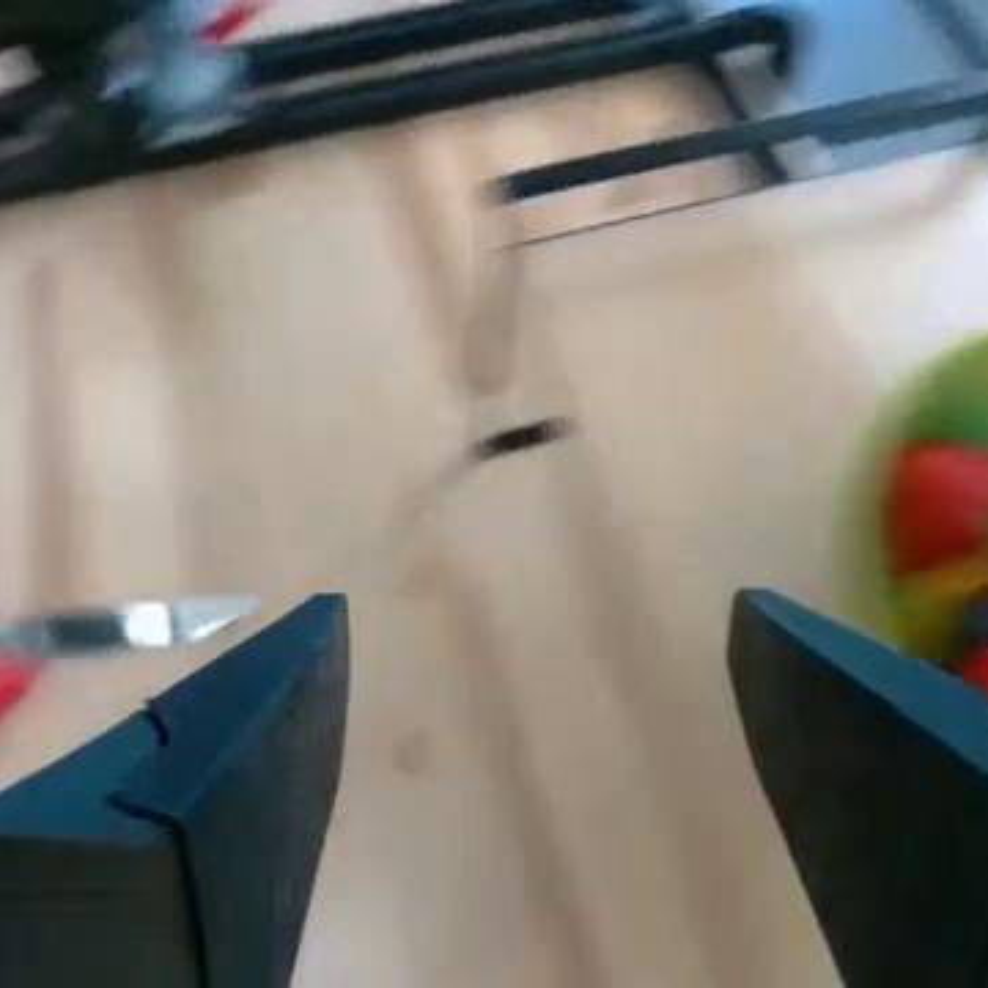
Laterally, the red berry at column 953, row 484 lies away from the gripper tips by 10.5 cm right.
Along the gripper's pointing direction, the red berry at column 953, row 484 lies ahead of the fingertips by 10.7 cm.
